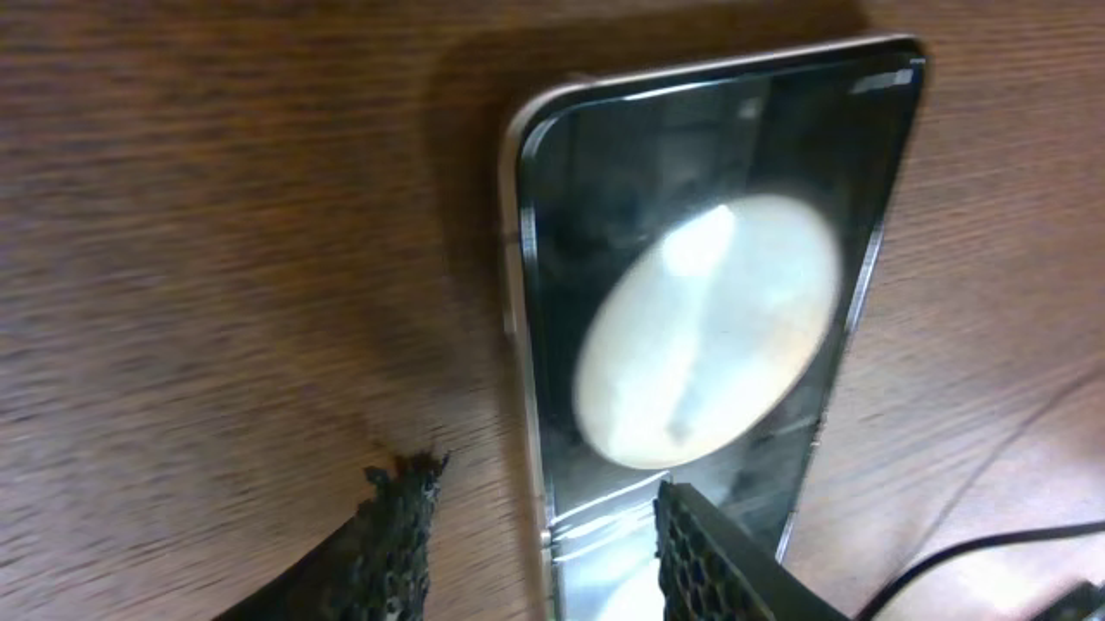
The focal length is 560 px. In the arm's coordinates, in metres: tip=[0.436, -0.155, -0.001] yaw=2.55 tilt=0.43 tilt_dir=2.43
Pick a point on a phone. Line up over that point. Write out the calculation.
Phone: pixel (696, 175)
Spot straight below the gripper: (540, 496)
Gap right in the image ≈ 0.021 m
Gap up in the image ≈ 0.055 m
Image right, in the arm's axes = (cos(yaw), sin(yaw)) = (cos(2.55), sin(2.55)) = (-0.830, 0.558)
Image up, in the arm's axes = (-sin(yaw), cos(yaw)) = (-0.558, -0.830)
Move = gap right * image right + gap up * image up = 0.021 * (-0.830, 0.558) + 0.055 * (-0.558, -0.830) = (-0.048, -0.034) m
New position = tip + move = (0.436, -0.155) + (-0.048, -0.034) = (0.388, -0.189) m
Distance to move = sqrt((-0.048)^2 + (-0.034)^2) = 0.059 m
Lined up before moving (within 0.02 m)? 0.059 >= 0.02, so no
